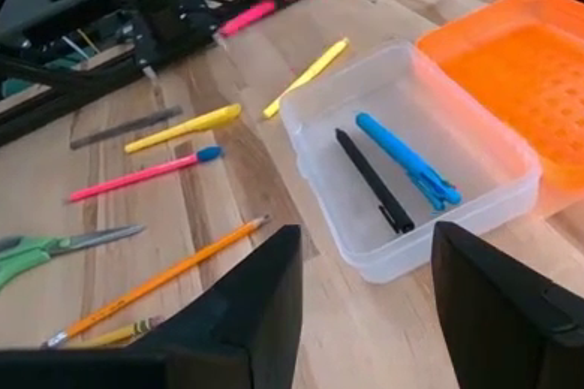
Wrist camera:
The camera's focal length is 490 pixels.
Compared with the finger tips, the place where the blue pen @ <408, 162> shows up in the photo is higher.
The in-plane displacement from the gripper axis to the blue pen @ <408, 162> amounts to 54 millimeters right and 70 millimeters down.
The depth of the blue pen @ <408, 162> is 352 millimeters.
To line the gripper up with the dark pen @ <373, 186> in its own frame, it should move 29 millimeters right and 89 millimeters down.
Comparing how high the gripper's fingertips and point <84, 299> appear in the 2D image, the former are higher.
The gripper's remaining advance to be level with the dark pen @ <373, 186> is 233 millimeters.
